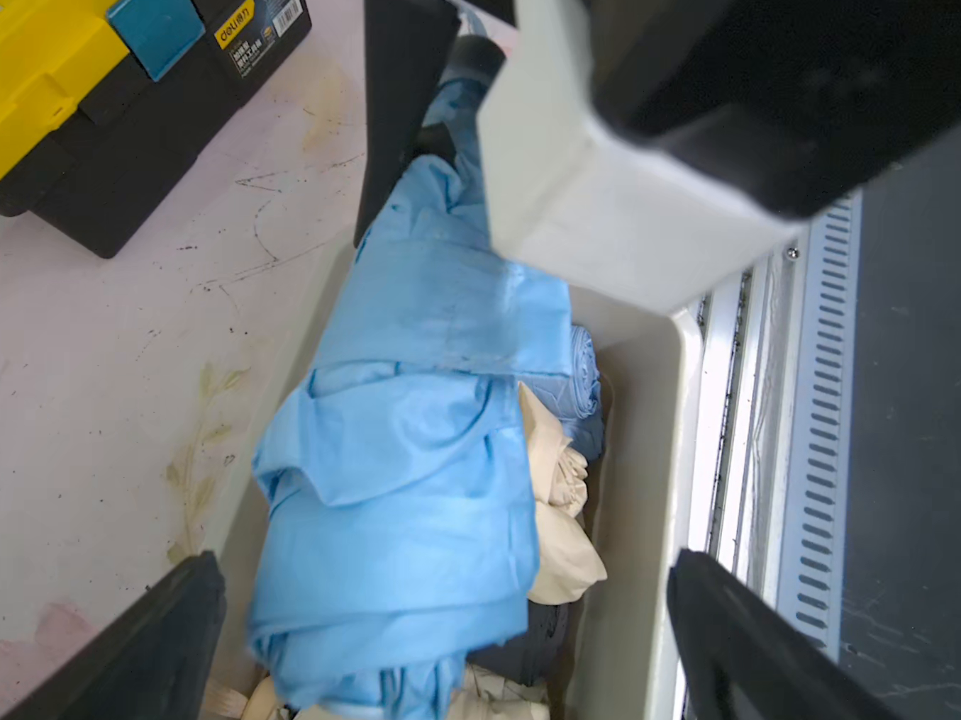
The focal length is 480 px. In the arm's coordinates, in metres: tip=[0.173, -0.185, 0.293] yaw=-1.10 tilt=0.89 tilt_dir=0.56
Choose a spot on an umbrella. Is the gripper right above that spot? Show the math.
Umbrella: at (409, 488)
Spot straight below the gripper: (446, 582)
Gap right in the picture ≈ -0.005 m
Gap up in the picture ≈ 0.016 m
Picture right, in the arm's axes = (cos(yaw), sin(yaw)) = (cos(-1.10), sin(-1.10)) = (0.454, -0.891)
Picture up, in the arm's axes = (-sin(yaw), cos(yaw)) = (0.891, 0.454)
Move = gap right * picture right + gap up * picture up = -0.005 * (0.454, -0.891) + 0.016 * (0.891, 0.454) = (0.012, 0.012) m
New position = tip + move = (0.173, -0.185) + (0.012, 0.012) = (0.185, -0.173) m
Length of the move = sqrt(0.012^2 + 0.012^2) = 0.017 m
Lined up (within 0.02 m)? 0.017 < 0.02, so yes
